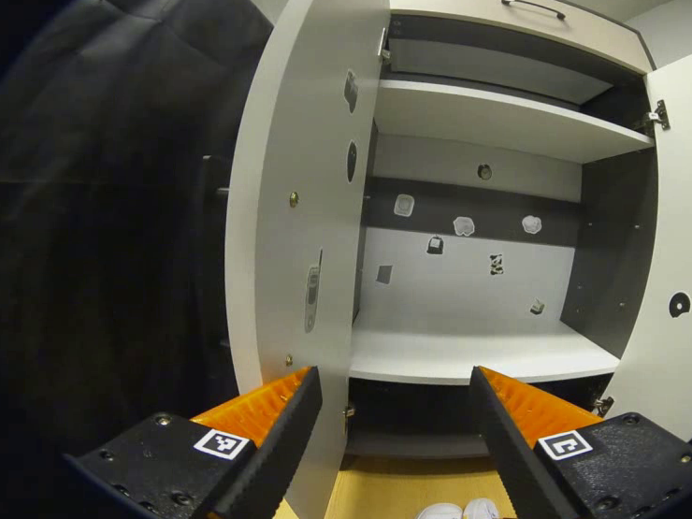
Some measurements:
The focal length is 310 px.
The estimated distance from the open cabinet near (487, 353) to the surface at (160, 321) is 0.75 m.
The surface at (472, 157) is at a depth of 0.59 m.
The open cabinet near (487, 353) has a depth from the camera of 0.43 m.
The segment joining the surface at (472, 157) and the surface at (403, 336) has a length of 0.46 m.
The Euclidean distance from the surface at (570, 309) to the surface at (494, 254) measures 0.24 m.
